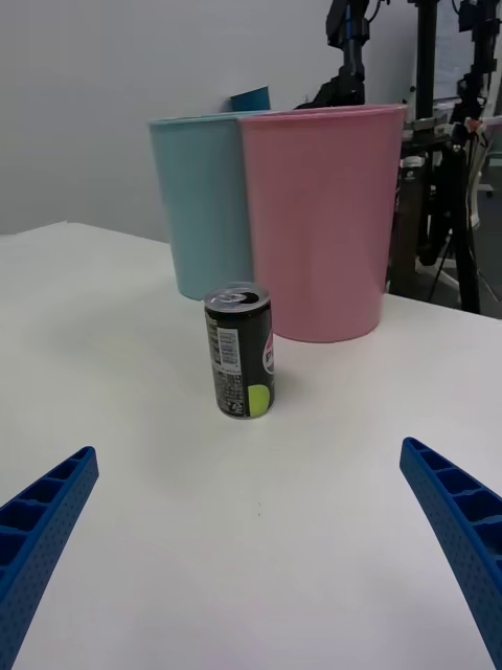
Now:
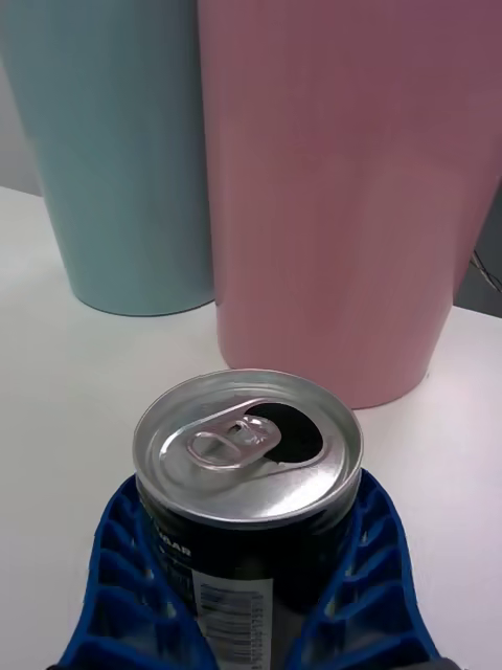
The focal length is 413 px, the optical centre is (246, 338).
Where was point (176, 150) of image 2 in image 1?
[237, 210]
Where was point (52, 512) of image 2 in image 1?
[168, 370]
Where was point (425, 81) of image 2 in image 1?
[323, 183]
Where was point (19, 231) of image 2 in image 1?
[147, 260]
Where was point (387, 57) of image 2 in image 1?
[307, 175]
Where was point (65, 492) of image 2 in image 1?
[173, 365]
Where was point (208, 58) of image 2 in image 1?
[247, 173]
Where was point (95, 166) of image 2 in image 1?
[197, 219]
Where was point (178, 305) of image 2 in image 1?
hidden
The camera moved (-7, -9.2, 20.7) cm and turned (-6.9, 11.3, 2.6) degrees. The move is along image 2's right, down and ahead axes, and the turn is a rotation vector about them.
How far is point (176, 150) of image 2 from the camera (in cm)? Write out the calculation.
Match in image 1: (237, 210)
Lens distortion: small
Without the rotation = (237, 210) rotated by (6.9, -11.3, -2.6) degrees = (144, 151)
Shift in x = 144 − 176 = -32 px
Pixels from centre = 144 − 246 = -102 px
Depth = (focal length × move right − pixels from centre × move ahead) ÷ shift = (413 × (-7) − (-102) × 20.7) ÷ (-32) = (-2891 − (-2111.4)) ÷ (-32) = -779.6 ÷ (-32) = 24.4 cm
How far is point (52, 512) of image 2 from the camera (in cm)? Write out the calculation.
Match in image 1: (168, 370)
Lens distortion: small
Without the rotation = (168, 370) rotated by (6.9, -11.3, -2.6) degrees = (80, 326)
Shift in y = 326 − 512 = -186 px
Pixels from centre = 326 − 338 = -12 px
Depth = (focal length × move down − pixels from centre × move ahead) ÷ shift = (413 × (-9.2) − (-12) × 20.7) ÷ (-186) = (-3799.6 − (-248.4)) ÷ (-186) = -3551.2 ÷ (-186) = 19.1 cm
